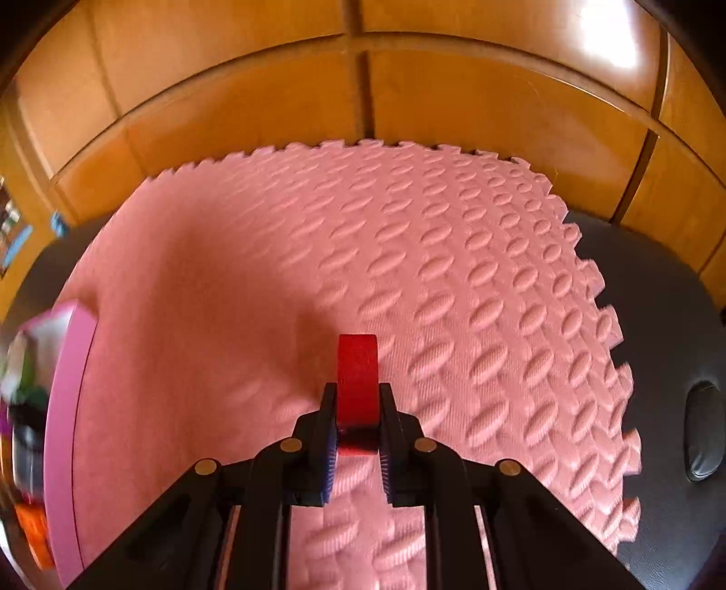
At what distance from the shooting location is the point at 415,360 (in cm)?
14.1

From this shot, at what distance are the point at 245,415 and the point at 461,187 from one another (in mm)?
245

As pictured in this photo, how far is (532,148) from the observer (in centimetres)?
24.2

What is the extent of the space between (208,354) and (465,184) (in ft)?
0.819

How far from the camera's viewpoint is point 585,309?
5.79 inches

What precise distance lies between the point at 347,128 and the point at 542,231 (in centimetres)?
24.1

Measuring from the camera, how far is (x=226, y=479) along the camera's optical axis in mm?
65

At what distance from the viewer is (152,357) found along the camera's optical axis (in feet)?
0.498

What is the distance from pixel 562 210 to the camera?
20.4cm

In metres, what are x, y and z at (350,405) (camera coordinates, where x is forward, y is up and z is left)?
(0.096, -0.032, 0.002)

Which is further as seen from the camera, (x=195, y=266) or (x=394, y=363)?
(x=195, y=266)

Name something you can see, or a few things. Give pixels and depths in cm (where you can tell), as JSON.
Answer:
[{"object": "pink foam mat", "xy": [318, 254], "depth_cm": 18.5}, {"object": "box", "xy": [68, 409]}, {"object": "red block", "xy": [357, 377], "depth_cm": 10.2}]

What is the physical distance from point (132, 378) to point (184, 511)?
5.73 inches

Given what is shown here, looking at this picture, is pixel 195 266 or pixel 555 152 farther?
pixel 555 152

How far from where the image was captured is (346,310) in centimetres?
16.0

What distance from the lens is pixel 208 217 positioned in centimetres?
22.6

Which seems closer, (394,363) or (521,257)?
(394,363)

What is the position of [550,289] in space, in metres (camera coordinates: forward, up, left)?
(0.158, 0.018, -0.132)
